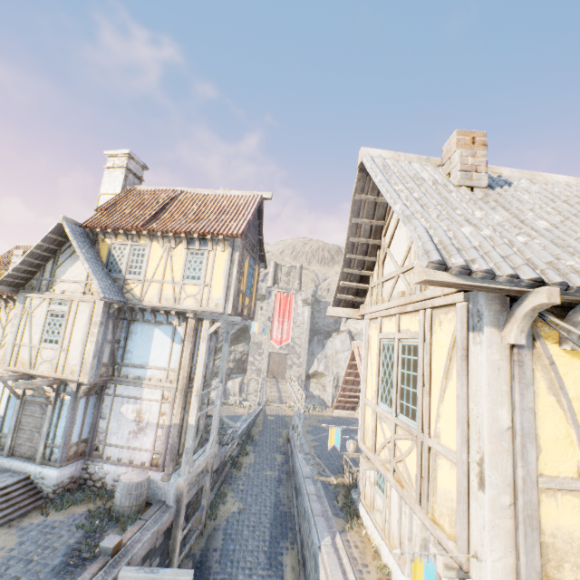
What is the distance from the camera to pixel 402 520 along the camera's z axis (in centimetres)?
809

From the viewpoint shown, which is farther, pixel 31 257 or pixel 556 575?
pixel 31 257

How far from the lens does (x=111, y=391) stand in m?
11.4

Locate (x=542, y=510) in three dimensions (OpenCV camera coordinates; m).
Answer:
(2.55, 2.23, 2.94)

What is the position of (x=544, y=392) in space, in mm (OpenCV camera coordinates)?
(2746, 1111, 3133)

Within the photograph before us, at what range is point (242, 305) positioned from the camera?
40.7 feet

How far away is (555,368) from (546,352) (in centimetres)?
19

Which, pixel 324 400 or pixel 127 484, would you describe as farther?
pixel 324 400

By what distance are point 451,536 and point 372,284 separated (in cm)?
455

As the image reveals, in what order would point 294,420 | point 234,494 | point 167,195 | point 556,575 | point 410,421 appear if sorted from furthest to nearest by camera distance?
point 294,420 > point 234,494 > point 167,195 > point 410,421 > point 556,575

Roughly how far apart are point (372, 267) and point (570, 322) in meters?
3.98

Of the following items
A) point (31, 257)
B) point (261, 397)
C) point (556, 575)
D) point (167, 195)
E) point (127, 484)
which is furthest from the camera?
point (261, 397)

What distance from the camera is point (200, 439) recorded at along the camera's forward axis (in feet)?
43.4

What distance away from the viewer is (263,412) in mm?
25266

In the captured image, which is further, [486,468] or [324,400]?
[324,400]

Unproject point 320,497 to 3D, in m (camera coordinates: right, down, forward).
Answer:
(1.24, 8.49, 11.89)

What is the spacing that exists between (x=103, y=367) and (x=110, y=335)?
1.20 metres

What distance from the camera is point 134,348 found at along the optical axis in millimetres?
11672

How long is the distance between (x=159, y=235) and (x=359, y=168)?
8.63m

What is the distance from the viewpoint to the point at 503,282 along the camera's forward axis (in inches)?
116

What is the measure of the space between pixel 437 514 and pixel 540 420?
1.75 m

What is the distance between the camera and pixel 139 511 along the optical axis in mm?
9602

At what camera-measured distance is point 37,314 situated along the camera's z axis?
11.4 m
